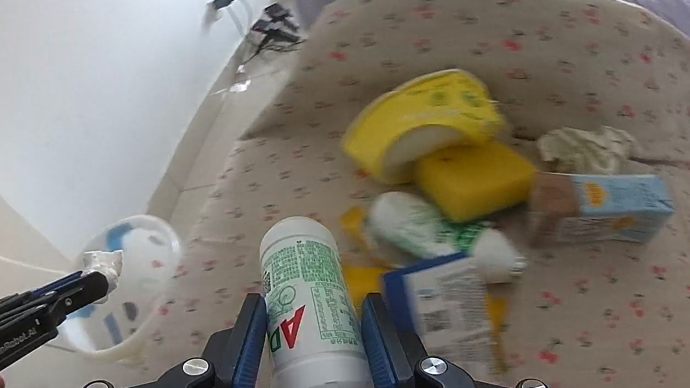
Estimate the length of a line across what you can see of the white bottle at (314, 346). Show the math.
Actual span ≈ 2.9 cm
Endpoints: (270, 356), (360, 336)
Apparent span = √((360 - 270)² + (356 - 336)²) = 92 px
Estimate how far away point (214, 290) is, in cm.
27.1
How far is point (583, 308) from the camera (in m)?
0.175
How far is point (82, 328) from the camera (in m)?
0.334
